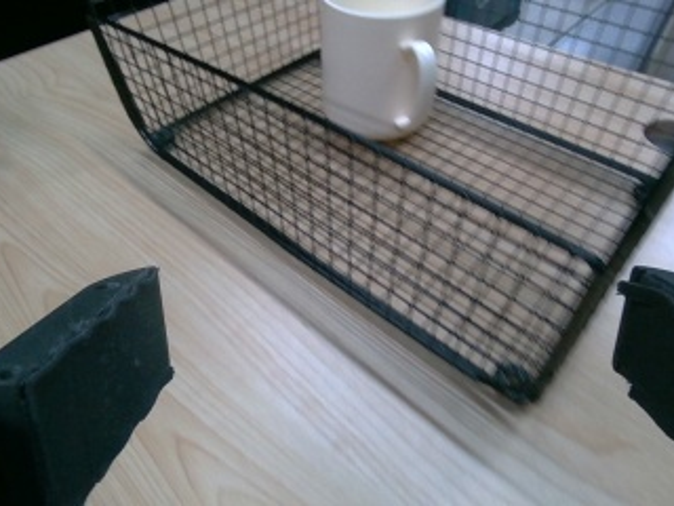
Operator: Need depth of pixel (542, 127) from the camera.
Robot: About 35.2 centimeters.
Operator: what is distance of the white mug at (378, 57) to the camera
Robot: About 28.3 centimeters.
Operator: ok so pixel (66, 180) and pixel (186, 292), which one is further away from the camera in this shot
Robot: Pixel (66, 180).
Operator: Which is closer: pixel (241, 30), pixel (622, 87)?
Robot: Pixel (622, 87).
Operator: Depth reading at pixel (106, 85)?
Robot: About 42.6 centimeters.
Operator: What's the straight distance from pixel (542, 127) over to the white mug at (378, 57)?
Robot: About 15.4 centimeters.
